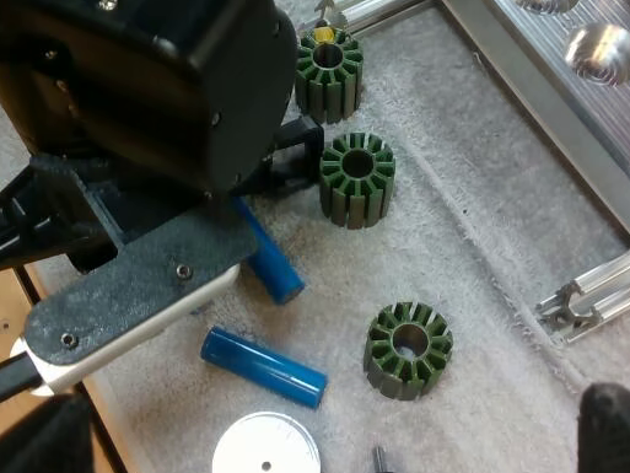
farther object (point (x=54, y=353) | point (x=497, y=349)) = point (x=497, y=349)
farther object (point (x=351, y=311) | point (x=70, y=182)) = point (x=351, y=311)
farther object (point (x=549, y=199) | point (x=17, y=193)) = point (x=549, y=199)
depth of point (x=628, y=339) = 39 cm
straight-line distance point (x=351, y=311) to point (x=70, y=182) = 18 cm
